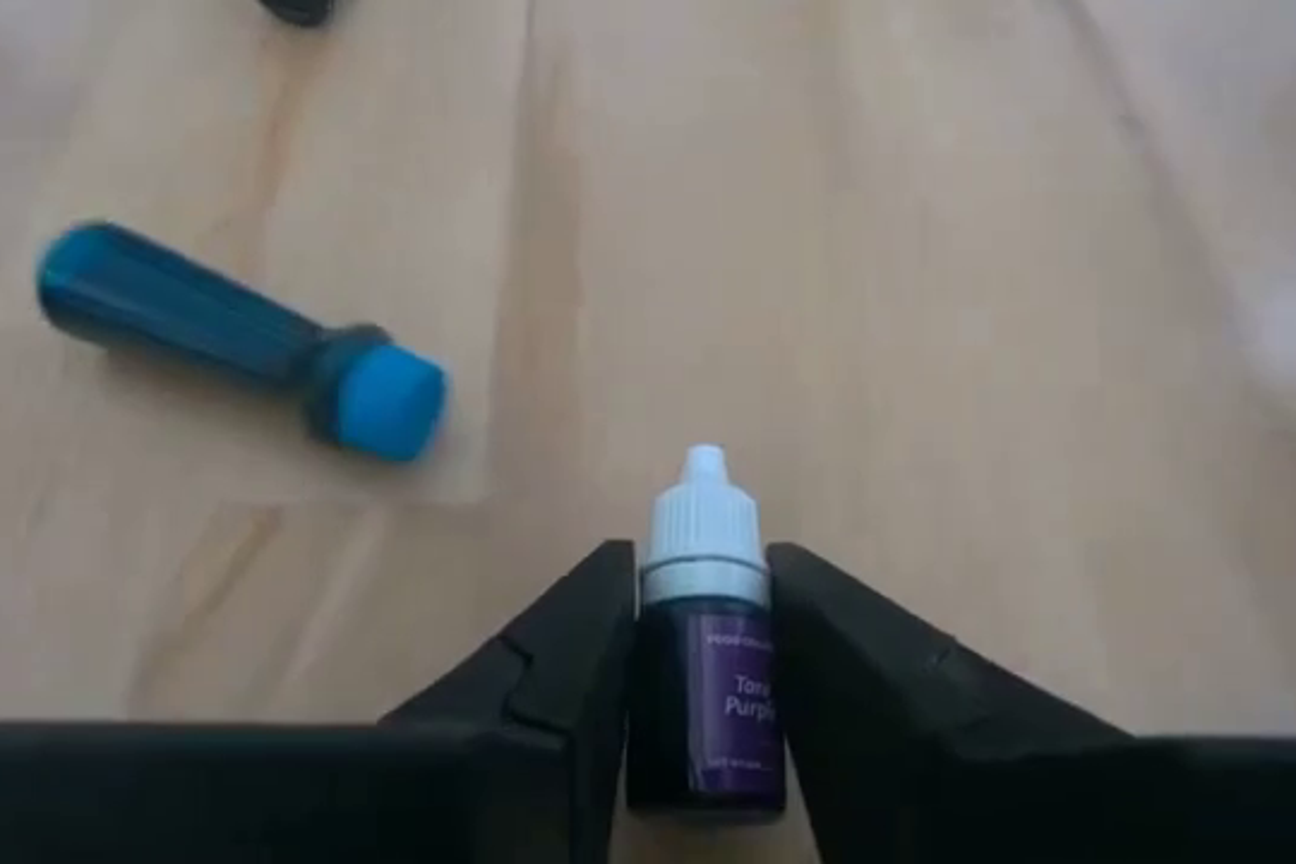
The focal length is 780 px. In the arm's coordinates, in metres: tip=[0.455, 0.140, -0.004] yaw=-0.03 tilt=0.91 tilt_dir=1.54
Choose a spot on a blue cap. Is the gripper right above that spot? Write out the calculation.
Blue cap: pixel (392, 392)
Spot straight below the gripper: (715, 567)
Gap right in the image ≈ -0.048 m
Gap up in the image ≈ 0.025 m
Image right, in the arm's axes = (cos(yaw), sin(yaw)) = (cos(-0.03), sin(-0.03)) = (1.000, -0.030)
Image up, in the arm's axes = (-sin(yaw), cos(yaw)) = (0.030, 1.000)
Move = gap right × image right + gap up × image up = -0.048 × (1.000, -0.030) + 0.025 × (0.030, 1.000) = (-0.047, 0.026) m
Target = tip + move = (0.455, 0.140) + (-0.047, 0.026) = (0.408, 0.166) m
Distance to move = √((-0.047)² + 0.026²) = 0.054 m
Lined up (within 0.02 m)? 0.054 ≥ 0.02, so no
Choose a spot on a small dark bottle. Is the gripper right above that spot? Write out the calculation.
Small dark bottle: pixel (706, 740)
Spot straight below the gripper: (715, 567)
Gap right in the image ≈ -0.003 m
Gap up in the image ≈ -0.026 m
Image right, in the arm's axes = (cos(yaw), sin(yaw)) = (cos(-0.03), sin(-0.03)) = (1.000, -0.030)
Image up, in the arm's axes = (-sin(yaw), cos(yaw)) = (0.030, 1.000)
Move = gap right × image right + gap up × image up = -0.003 × (1.000, -0.030) + (-0.026) × (0.030, 1.000) = (-0.004, -0.026) m
Target = tip + move = (0.455, 0.140) + (-0.004, -0.026) = (0.451, 0.114) m
Distance to move = √((-0.004)² + (-0.026)²) = 0.026 m
Lined up (within 0.02 m)? 0.026 ≥ 0.02, so no
